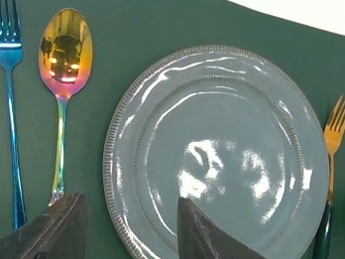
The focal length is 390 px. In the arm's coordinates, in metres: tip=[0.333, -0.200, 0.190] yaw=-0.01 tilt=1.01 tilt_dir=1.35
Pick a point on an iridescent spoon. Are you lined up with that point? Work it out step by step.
Iridescent spoon: pixel (64, 52)
Where the gripper would land if it went straight down: (71, 198)
Error right in the image ≈ -0.011 m
Error up in the image ≈ 0.112 m
Image right, in the arm's axes = (cos(yaw), sin(yaw)) = (cos(-0.01), sin(-0.01)) = (1.000, -0.010)
Image up, in the arm's axes = (-sin(yaw), cos(yaw)) = (0.010, 1.000)
Move = error right * image right + error up * image up = -0.011 * (1.000, -0.010) + 0.112 * (0.010, 1.000) = (-0.010, 0.112) m
New position = tip + move = (0.333, -0.200) + (-0.010, 0.112) = (0.323, -0.088) m
Length of the move = sqrt((-0.010)^2 + 0.112^2) = 0.112 m
Lined up (within 0.02 m)? 0.112 >= 0.02, so no
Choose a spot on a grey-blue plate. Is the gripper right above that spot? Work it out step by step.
Grey-blue plate: pixel (218, 162)
Where the gripper would land if it went straight down: (71, 198)
Error right in the image ≈ 0.131 m
Error up in the image ≈ 0.033 m
Image right, in the arm's axes = (cos(yaw), sin(yaw)) = (cos(-0.01), sin(-0.01)) = (1.000, -0.010)
Image up, in the arm's axes = (-sin(yaw), cos(yaw)) = (0.010, 1.000)
Move = error right * image right + error up * image up = 0.131 * (1.000, -0.010) + 0.033 * (0.010, 1.000) = (0.131, 0.032) m
New position = tip + move = (0.333, -0.200) + (0.131, 0.032) = (0.464, -0.168) m
Length of the move = sqrt(0.131^2 + 0.032^2) = 0.135 m
Lined up (within 0.02 m)? 0.135 >= 0.02, so no
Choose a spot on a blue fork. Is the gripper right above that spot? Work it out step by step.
Blue fork: pixel (8, 108)
Where the gripper would land if it went straight down: (71, 198)
Error right in the image ≈ -0.051 m
Error up in the image ≈ 0.069 m
Image right, in the arm's axes = (cos(yaw), sin(yaw)) = (cos(-0.01), sin(-0.01)) = (1.000, -0.010)
Image up, in the arm's axes = (-sin(yaw), cos(yaw)) = (0.010, 1.000)
Move = error right * image right + error up * image up = -0.051 * (1.000, -0.010) + 0.069 * (0.010, 1.000) = (-0.050, 0.070) m
New position = tip + move = (0.333, -0.200) + (-0.050, 0.070) = (0.283, -0.130) m
Length of the move = sqrt((-0.050)^2 + 0.070^2) = 0.086 m
Lined up (within 0.02 m)? 0.086 >= 0.02, so no
